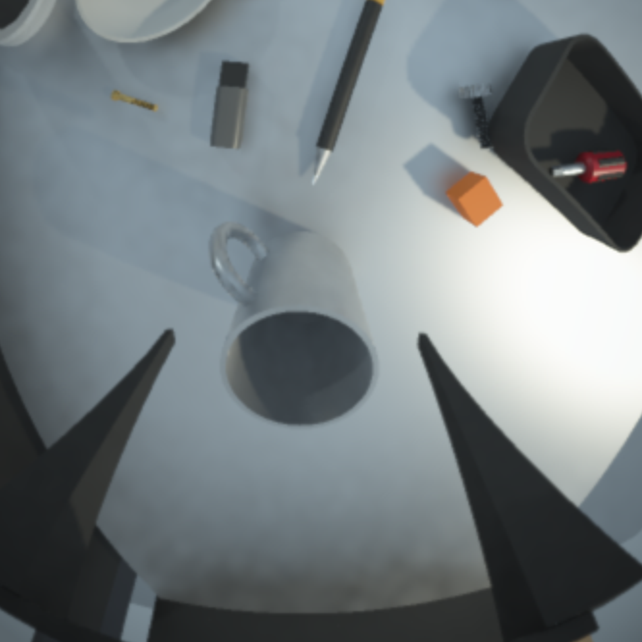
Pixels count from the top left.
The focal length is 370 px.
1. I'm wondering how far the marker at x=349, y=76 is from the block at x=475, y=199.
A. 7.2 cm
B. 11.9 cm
B.
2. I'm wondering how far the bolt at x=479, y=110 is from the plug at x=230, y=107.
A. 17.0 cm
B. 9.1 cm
A.
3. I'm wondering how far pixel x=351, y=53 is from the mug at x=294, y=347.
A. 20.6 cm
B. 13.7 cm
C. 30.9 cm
A.
